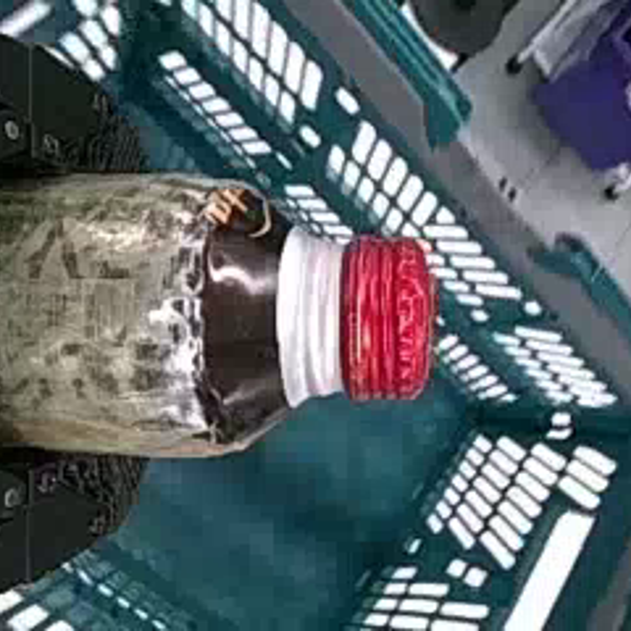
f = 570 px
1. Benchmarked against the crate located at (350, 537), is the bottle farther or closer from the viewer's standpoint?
closer
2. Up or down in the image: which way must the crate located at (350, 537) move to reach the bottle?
up
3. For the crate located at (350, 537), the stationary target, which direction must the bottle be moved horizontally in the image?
right
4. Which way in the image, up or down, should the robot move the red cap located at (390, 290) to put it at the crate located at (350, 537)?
down
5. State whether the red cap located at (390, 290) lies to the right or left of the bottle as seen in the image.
right
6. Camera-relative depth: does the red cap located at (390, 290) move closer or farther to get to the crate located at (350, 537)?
farther
